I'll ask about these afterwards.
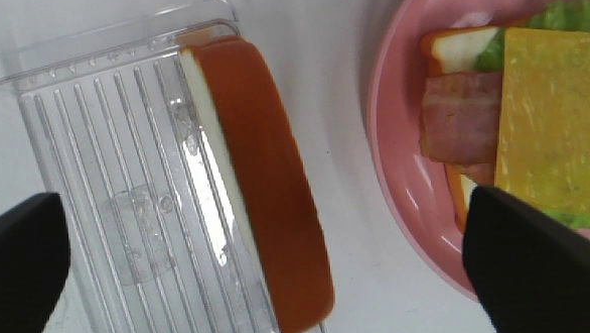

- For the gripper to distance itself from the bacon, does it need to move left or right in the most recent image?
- Left
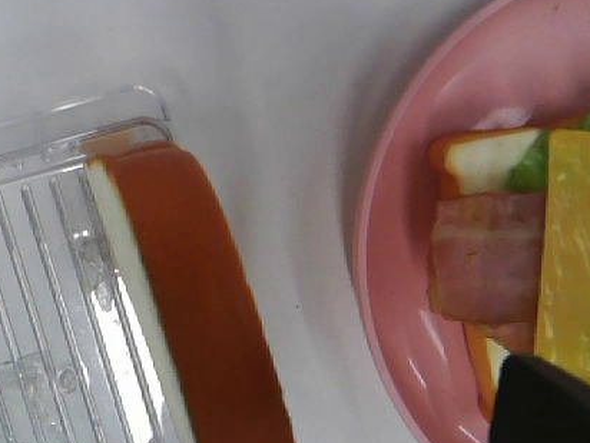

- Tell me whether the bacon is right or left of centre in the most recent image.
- Right
